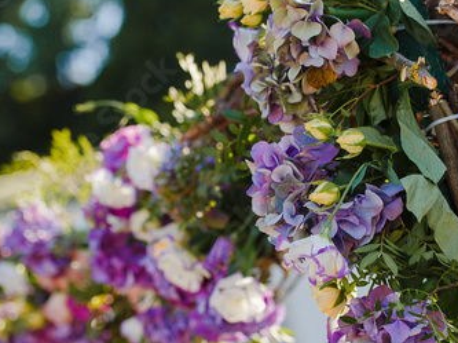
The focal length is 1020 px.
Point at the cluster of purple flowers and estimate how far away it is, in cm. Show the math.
Pixel: (295, 189)
Edge pixels: (248, 163), (384, 225)
Size in the image = sqrt((384 - 248)^2 + (225 - 163)^2) = 149 px
Physical size: about 16.6 cm
Depth = focal length * physical size / size in the image = 1020 * 16.6 / 149 = 113.6 cm
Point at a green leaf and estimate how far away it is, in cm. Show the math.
Pixel: (417, 142)
Edge pixels: (402, 92), (436, 182)
Size in the image = sqrt((436 - 402)^2 + (182 - 92)^2) = 96 px
Physical size: about 10.6 cm
Depth = focal length * physical size / size in the image = 1020 * 10.6 / 96 = 112.6 cm
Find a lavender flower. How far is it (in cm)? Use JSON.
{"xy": [391, 334], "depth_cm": 108.0}
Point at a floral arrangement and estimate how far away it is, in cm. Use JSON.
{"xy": [129, 266], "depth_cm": 200.5}
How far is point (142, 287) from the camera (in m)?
2.004
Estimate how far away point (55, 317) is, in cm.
252.8
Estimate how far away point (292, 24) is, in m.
1.139
